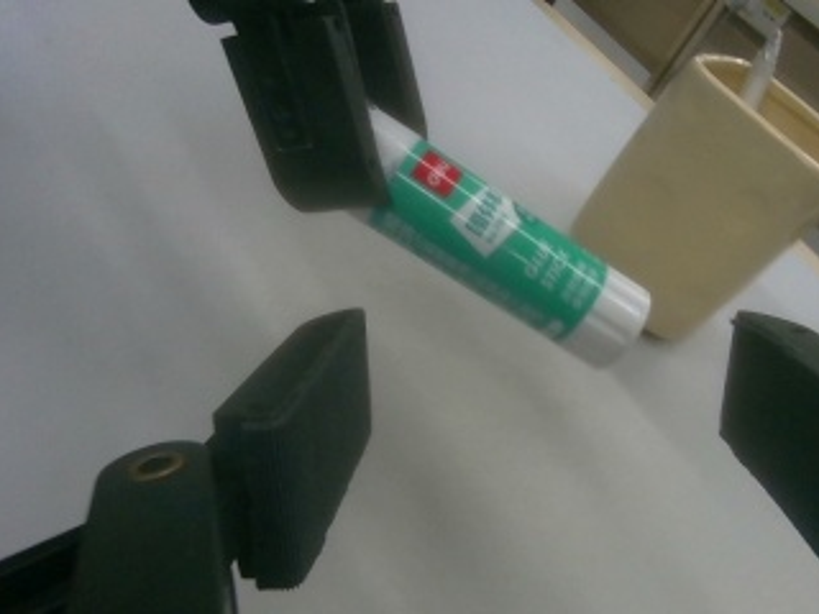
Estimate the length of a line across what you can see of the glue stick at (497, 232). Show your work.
Physical size ≈ 2.2 cm
Opposite edges: (464, 282), (516, 206)
Apparent size = √((516 - 464)² + (282 - 206)²) = 92 px
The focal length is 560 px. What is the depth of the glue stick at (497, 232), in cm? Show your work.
Distance = focal length · physical size / apparent size = 560 · 2.2 / 92 = 13.4 cm
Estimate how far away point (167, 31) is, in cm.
26.3
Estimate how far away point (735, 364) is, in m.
0.10
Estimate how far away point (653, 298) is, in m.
0.26
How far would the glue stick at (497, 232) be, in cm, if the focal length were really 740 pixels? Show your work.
Distance = focal length · physical size / apparent size = 740 · 2.2 / 92 = 17.7 cm
